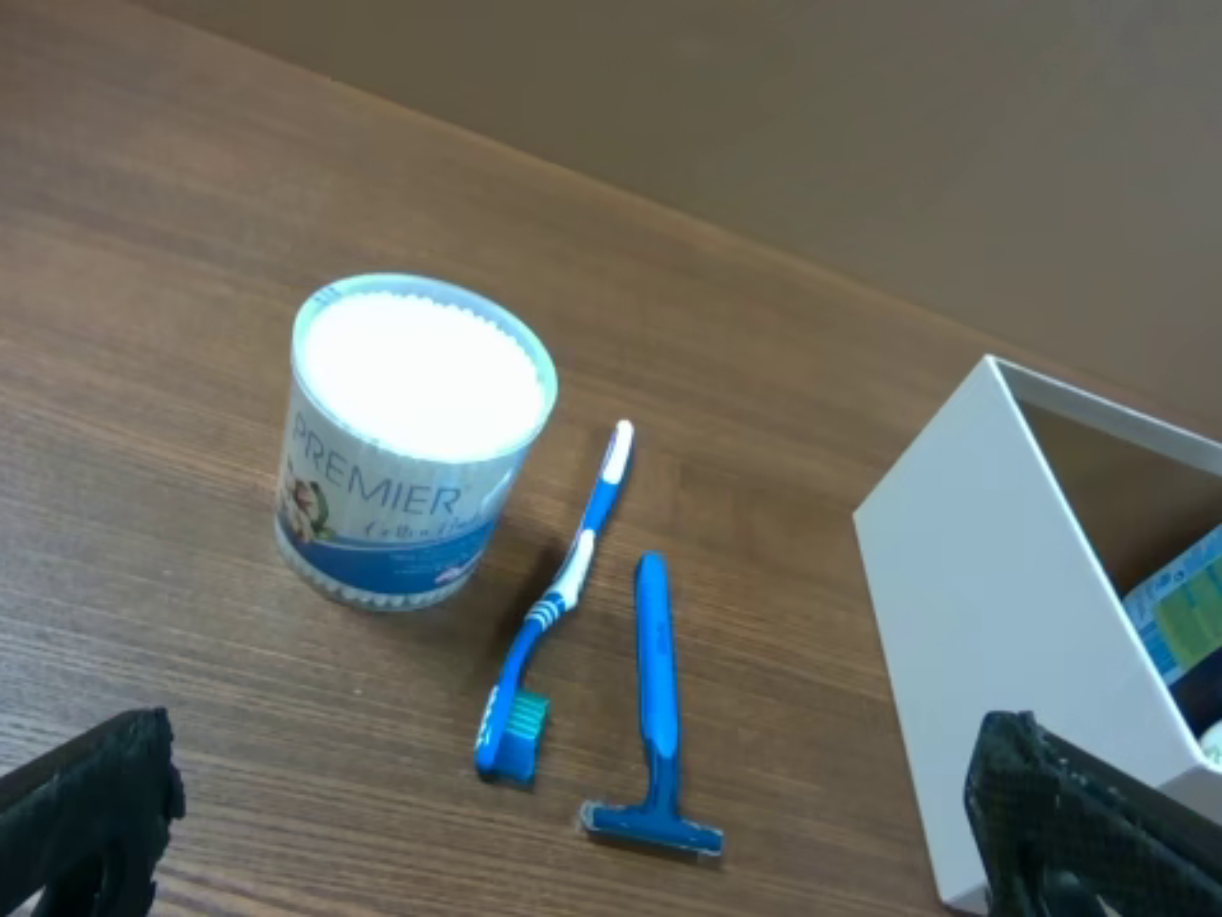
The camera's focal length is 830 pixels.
> Down or up in the picture: which way must the toothbrush at <515, 709> go to end up at the container at <390, 497>?
Up
> Should the container at <390, 497> be slid right or left to be centred horizontally, assuming the camera doesn't move?
Right
> Is the container at <390, 497> too wide to fit in the gripper, which opens to 1 inch? True or false?
True
